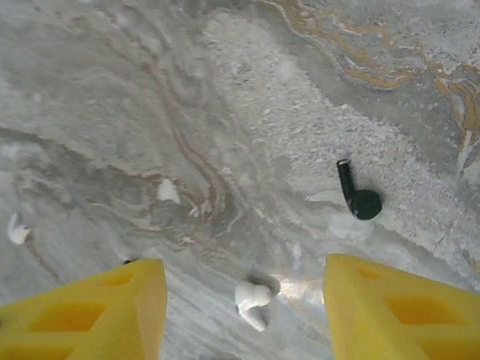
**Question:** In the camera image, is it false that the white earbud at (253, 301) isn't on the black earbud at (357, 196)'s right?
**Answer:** no

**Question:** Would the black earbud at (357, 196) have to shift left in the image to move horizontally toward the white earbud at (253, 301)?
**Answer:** yes

